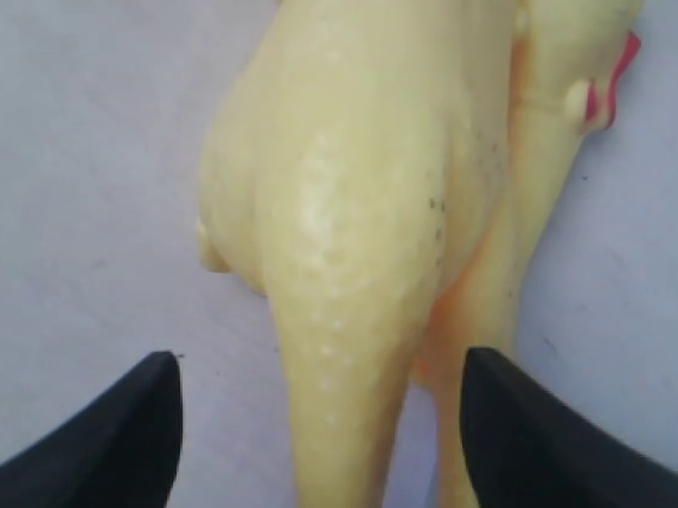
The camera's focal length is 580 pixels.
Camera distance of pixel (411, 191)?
106 millimeters.
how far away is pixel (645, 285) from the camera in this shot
233 millimeters.
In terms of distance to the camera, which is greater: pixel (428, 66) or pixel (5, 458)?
Pixel (5, 458).
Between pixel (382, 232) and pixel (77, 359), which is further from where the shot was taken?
Pixel (77, 359).
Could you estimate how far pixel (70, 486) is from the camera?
71 millimeters.
